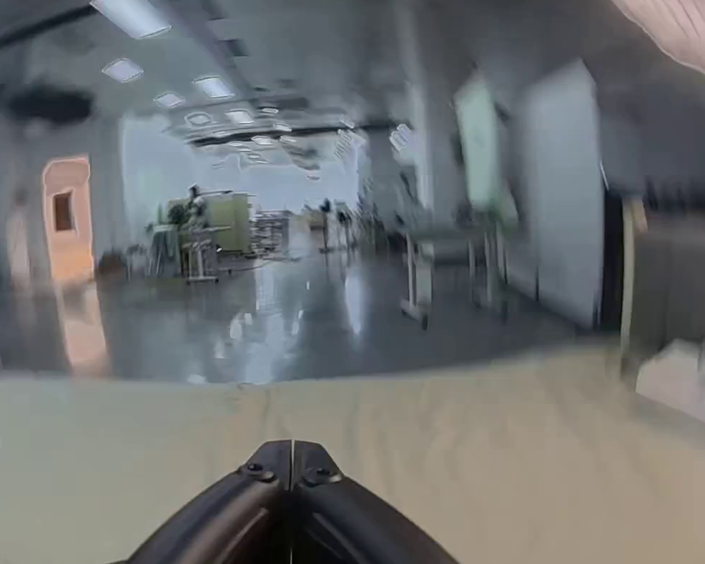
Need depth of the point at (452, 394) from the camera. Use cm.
93.8

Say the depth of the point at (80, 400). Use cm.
74.9

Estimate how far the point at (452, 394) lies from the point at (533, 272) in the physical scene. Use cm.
291.0

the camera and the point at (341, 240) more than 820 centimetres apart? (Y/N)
N.

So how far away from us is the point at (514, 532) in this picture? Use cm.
47.5

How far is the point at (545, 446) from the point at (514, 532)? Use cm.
26.0

